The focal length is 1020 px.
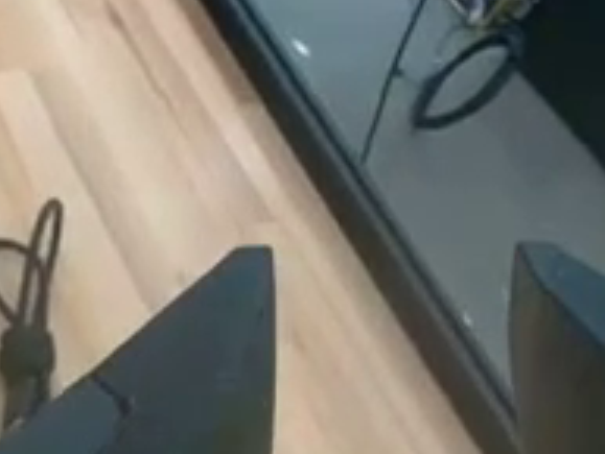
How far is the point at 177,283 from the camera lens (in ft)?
1.474

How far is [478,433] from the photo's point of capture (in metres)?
0.479

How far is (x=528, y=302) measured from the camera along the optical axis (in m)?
0.100

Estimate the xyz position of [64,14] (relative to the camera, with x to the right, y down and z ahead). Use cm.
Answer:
(-12.5, -11.2, 52.5)

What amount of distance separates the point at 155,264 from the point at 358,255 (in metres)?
0.118

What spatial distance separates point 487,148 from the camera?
92.35 inches

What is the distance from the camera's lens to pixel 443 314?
0.503m

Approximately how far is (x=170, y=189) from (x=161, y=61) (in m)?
0.093

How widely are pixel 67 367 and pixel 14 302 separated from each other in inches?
1.35

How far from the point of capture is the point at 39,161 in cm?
45.3

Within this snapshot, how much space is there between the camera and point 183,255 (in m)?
0.462

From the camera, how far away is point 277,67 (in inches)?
22.34

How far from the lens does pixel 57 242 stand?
0.423 meters

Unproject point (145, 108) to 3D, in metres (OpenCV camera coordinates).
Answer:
(-0.079, -0.061, 0.510)

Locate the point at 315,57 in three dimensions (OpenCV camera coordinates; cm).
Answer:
(2.9, -37.9, 224.2)
